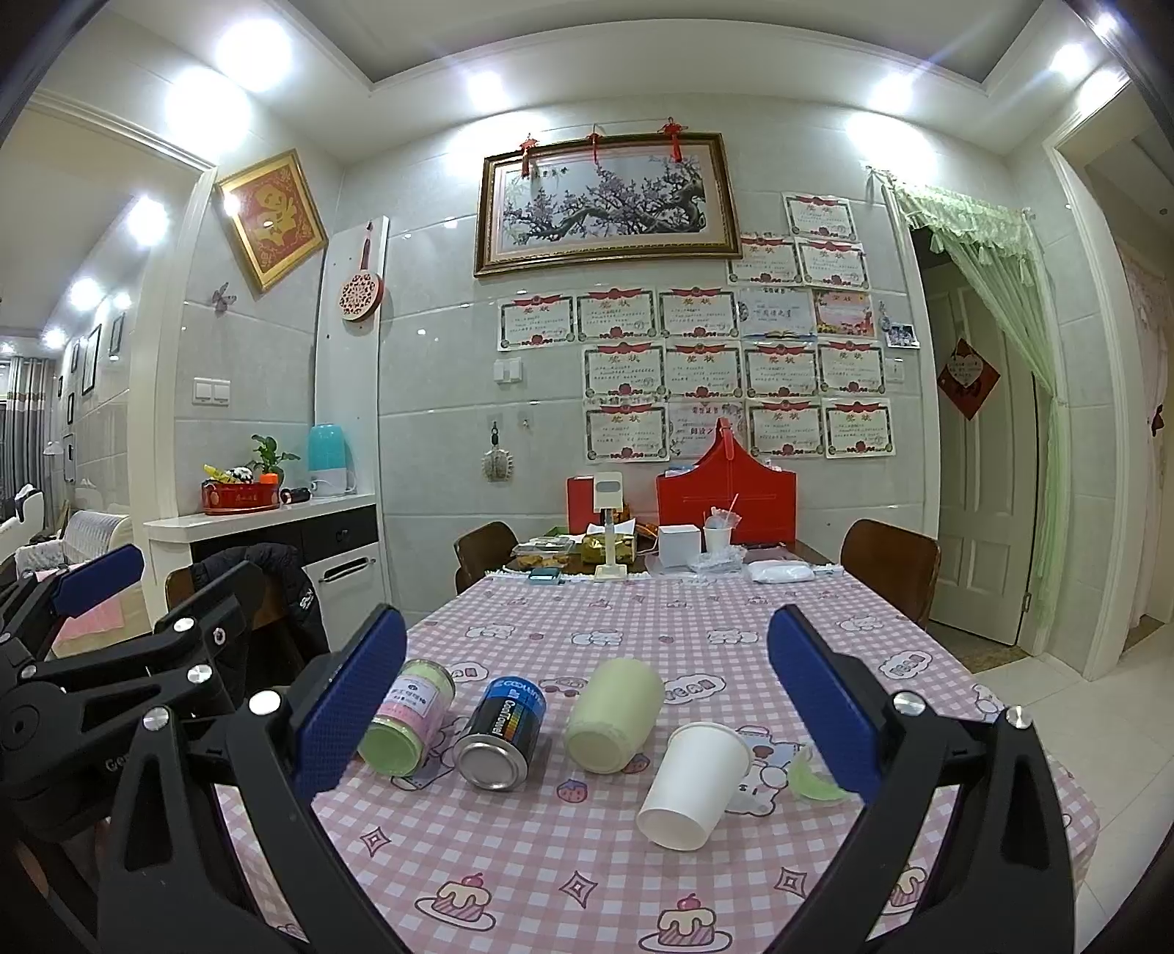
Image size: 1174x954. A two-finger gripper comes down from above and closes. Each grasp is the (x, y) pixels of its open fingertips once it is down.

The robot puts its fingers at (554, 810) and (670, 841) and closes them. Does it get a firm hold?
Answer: No

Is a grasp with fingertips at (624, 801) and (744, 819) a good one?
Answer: Yes

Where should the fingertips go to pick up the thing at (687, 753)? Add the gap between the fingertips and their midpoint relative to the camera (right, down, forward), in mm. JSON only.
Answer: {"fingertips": [[643, 777], [748, 795]], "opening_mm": 82, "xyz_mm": [81, 228, 272]}

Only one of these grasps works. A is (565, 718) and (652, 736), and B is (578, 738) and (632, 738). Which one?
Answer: A

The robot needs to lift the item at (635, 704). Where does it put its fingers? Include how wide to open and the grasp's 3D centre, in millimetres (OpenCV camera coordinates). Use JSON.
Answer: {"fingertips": [[570, 707], [663, 717]], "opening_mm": 89, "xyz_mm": [29, 216, 380]}

